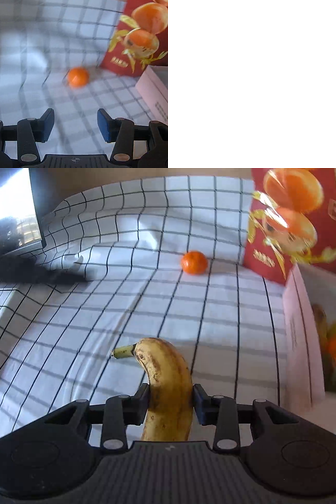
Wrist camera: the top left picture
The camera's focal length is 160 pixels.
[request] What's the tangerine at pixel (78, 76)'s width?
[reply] Around 4.4 cm.
